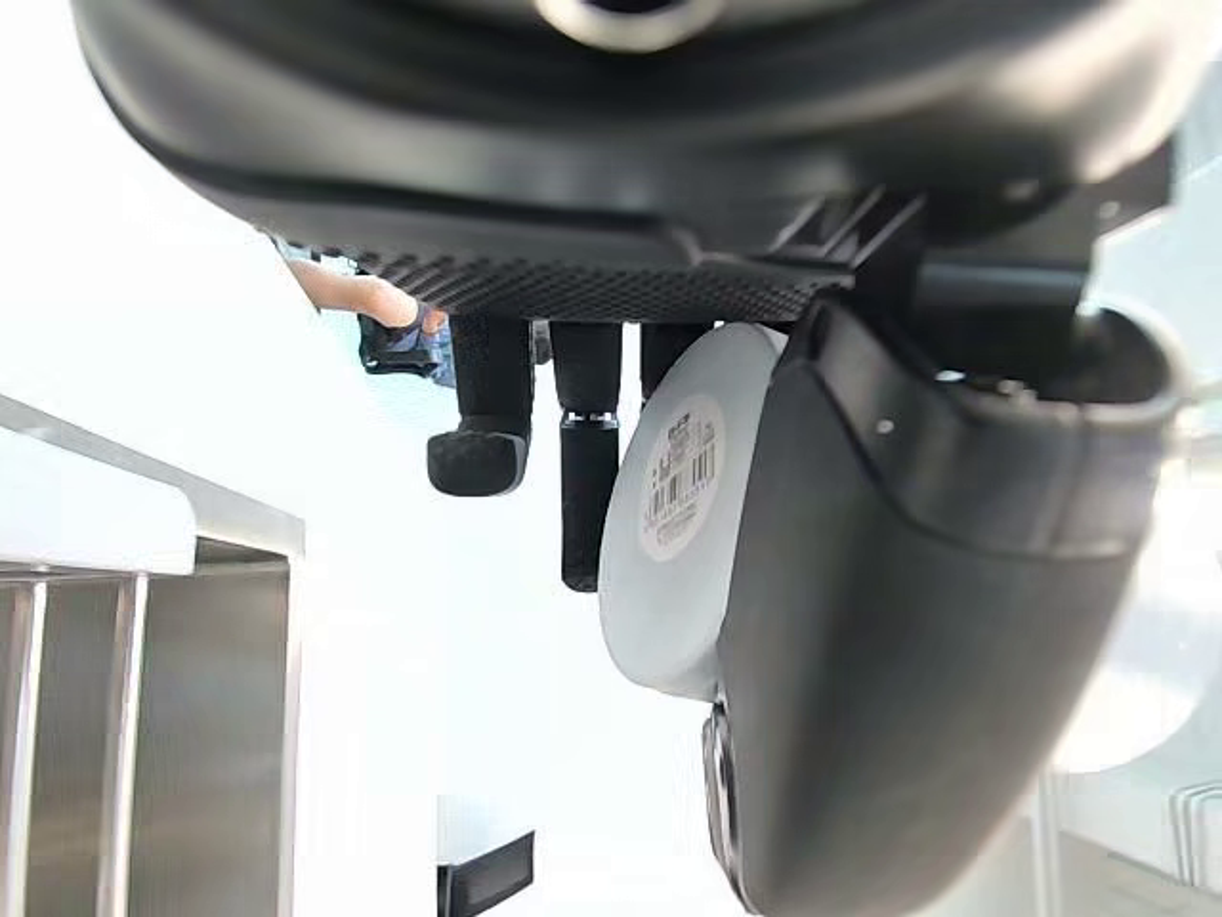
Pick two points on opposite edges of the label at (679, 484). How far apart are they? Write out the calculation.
Physical size: about 2.8 cm
Endpoints: (665, 560), (697, 397)
Apparent size = sqrt((697 - 665)^2 + (560 - 397)^2) = 166 px
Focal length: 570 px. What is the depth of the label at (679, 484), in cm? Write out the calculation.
Depth = focal length * physical size / apparent size = 570 * 2.8 / 166 = 9.6 cm
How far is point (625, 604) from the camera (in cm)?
10.6
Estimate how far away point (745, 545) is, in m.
0.07
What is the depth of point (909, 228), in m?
0.05
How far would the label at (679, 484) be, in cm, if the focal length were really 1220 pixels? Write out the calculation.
Depth = focal length * physical size / apparent size = 1220 * 2.8 / 166 = 20.6 cm
